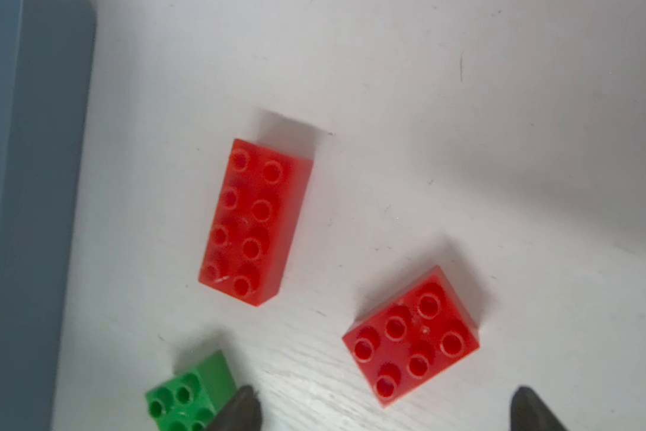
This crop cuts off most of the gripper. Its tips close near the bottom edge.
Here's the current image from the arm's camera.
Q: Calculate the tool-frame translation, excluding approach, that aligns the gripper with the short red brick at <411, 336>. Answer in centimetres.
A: right by 1.2, down by 3.6
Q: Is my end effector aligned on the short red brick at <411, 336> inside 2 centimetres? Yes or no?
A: no
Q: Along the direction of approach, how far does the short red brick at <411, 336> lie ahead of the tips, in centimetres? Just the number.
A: 5.6
